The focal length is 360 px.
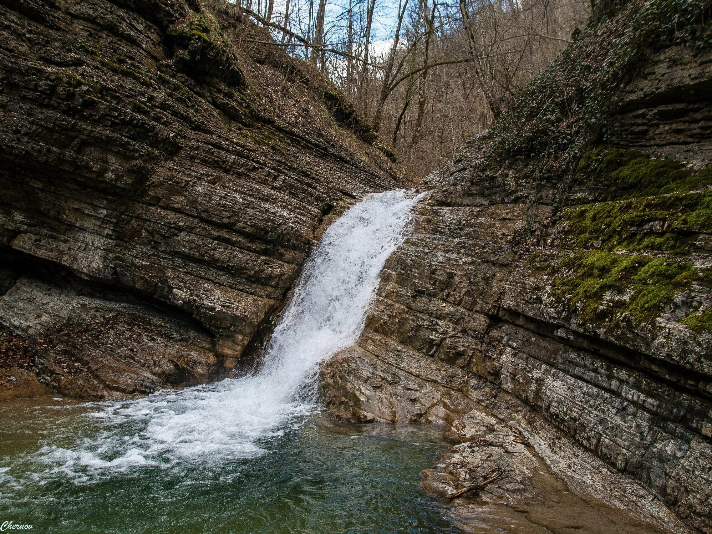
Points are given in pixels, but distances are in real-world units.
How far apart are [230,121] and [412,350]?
27.1 feet

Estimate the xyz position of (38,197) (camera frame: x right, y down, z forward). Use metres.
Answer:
(-6.63, -1.44, 7.66)

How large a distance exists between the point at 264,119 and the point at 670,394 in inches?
465

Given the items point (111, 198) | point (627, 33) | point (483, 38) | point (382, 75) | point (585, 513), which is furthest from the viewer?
point (382, 75)

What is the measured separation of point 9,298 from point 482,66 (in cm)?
1397

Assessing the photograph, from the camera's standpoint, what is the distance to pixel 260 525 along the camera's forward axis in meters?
3.80

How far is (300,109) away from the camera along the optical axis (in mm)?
15577

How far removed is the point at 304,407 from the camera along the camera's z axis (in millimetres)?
7194

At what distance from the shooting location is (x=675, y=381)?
3966mm

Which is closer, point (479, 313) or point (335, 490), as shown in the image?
point (335, 490)

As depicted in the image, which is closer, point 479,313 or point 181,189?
point 479,313

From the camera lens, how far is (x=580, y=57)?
25.1 ft

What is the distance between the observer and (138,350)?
7.77 meters

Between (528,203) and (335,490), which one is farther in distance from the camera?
(528,203)

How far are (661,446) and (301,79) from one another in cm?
1858

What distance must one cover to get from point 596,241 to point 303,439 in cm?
585

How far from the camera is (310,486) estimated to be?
4.56 m

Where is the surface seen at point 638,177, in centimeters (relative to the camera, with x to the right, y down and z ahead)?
(479, -151, 587)

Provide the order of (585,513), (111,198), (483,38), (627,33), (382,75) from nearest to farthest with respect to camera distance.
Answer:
(585,513) → (627,33) → (111,198) → (483,38) → (382,75)

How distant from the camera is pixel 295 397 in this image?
7.54 metres

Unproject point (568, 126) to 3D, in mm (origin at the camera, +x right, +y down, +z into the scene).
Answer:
(4499, -2968, 7371)

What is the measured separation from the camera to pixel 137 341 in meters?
7.93

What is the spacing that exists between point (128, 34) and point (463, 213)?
8863 millimetres
